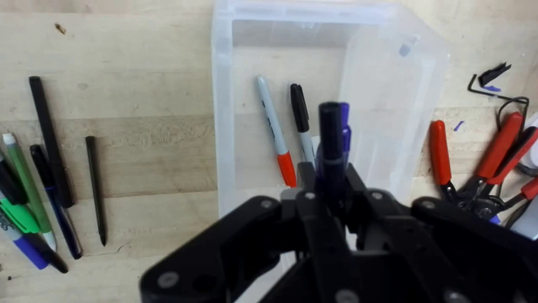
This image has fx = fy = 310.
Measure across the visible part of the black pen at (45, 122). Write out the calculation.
Real size ≈ 13.5 cm
Opposite edges: (33, 76), (68, 207)
Size in pixels = √((68 - 33)² + (207 - 76)²) = 136 px
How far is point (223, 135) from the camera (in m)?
0.20
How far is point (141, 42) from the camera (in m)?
0.27
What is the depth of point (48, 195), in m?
0.32
